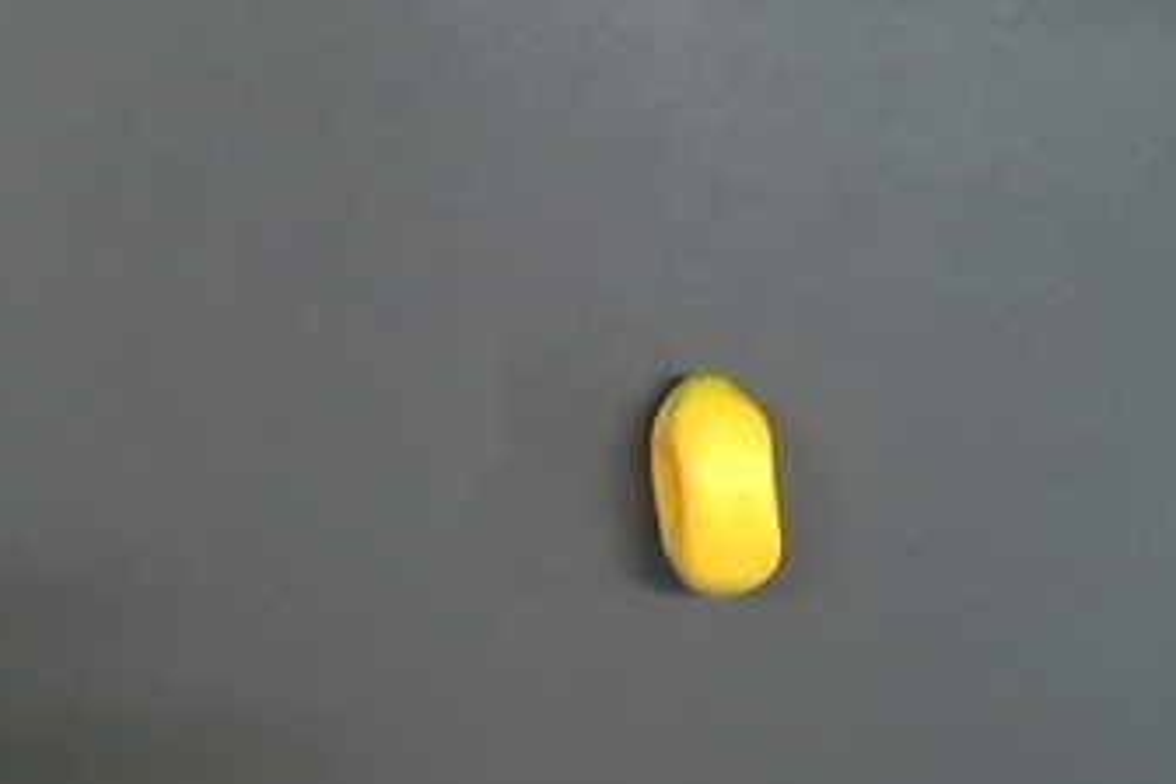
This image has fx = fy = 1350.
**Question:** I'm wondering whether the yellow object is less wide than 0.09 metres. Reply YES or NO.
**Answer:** YES

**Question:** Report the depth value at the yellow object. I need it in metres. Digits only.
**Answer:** 0.500

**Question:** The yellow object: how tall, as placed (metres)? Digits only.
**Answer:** 0.045

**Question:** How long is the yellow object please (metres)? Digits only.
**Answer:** 0.085

